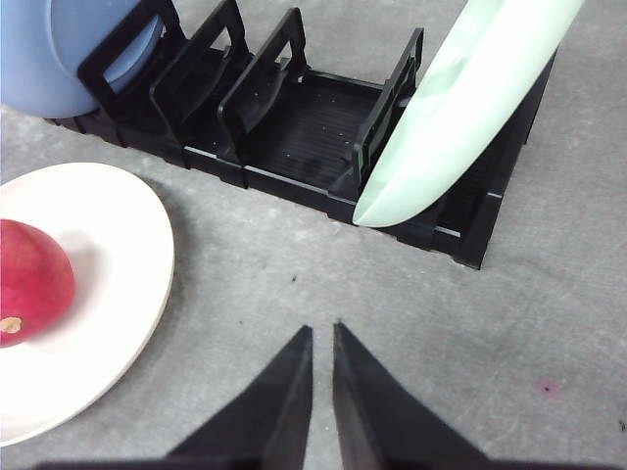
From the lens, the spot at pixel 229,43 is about 0.414 m away.
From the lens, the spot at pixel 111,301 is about 0.309 m away.
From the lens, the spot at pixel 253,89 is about 0.298 m away.
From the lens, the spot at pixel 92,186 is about 0.338 m away.
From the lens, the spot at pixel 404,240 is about 0.291 m away.
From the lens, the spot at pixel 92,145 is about 0.388 m away.
